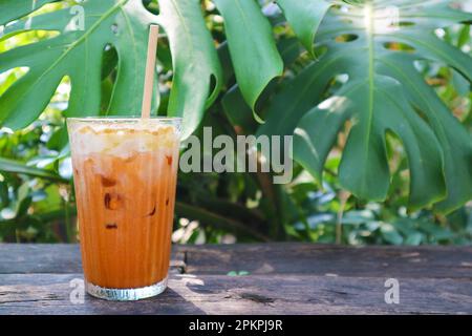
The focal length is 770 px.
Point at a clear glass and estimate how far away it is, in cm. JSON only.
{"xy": [124, 202], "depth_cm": 60.6}
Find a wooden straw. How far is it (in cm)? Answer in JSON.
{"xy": [150, 71], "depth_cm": 60.3}
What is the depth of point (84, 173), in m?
0.61
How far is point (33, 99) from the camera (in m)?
0.67
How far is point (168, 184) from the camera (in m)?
0.63
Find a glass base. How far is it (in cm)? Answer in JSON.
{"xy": [126, 292], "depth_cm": 62.2}
